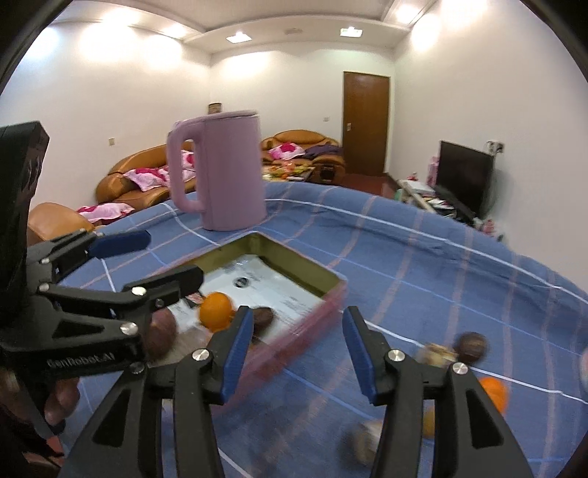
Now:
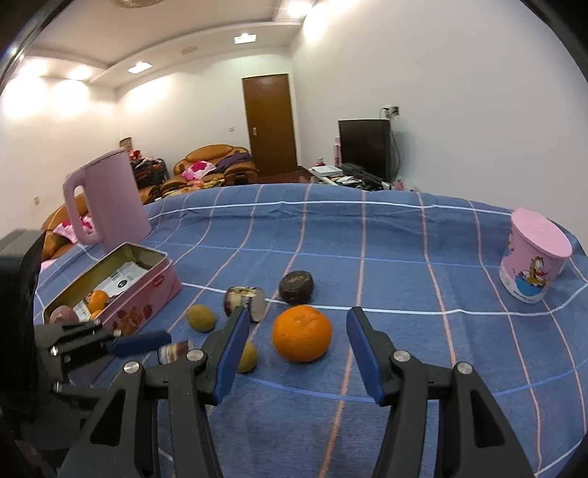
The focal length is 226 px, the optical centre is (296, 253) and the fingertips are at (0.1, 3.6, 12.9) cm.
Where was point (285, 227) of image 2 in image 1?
[445, 269]
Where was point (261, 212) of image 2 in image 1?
[421, 243]
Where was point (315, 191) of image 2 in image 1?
[477, 239]
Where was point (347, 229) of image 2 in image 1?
[498, 289]
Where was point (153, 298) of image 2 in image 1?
[319, 330]
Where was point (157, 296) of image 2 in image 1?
[323, 327]
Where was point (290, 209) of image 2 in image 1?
[453, 251]
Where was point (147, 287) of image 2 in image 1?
[318, 319]
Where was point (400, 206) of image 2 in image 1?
[540, 280]
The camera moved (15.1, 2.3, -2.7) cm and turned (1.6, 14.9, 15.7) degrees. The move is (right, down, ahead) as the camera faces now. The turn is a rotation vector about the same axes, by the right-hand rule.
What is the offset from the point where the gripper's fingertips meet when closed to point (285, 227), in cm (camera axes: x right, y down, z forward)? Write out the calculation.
Match in image 1: (445, 269)
Lens distortion: too large to triangulate
Depth: about 34.1 cm
Right of the camera = (x - centre x) * depth / focal length = (285 - 296) * 34.1 / 226 = -1.7 cm
Down from the camera = (y - centre y) * depth / focal length = (227 - 253) * 34.1 / 226 = -3.9 cm
From the fingertips = (right, down, depth) - fingertips = (-1.7, -3.9, 34.1) - (0.1, 3.6, 12.9) = (-1.8, -7.5, 21.2) cm
Between the fingers? no
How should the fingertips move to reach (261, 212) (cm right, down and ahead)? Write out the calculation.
Match in image 1: (421, 243)
Lens distortion: too large to triangulate
Depth: about 36.1 cm
Right of the camera: about -5.8 cm
Down from the camera: about -6.6 cm
From the fingertips = (right, down, depth) - fingertips = (-5.8, -6.6, 36.1) - (0.1, 3.6, 12.9) = (-5.9, -10.2, 23.2) cm
Between the fingers? no
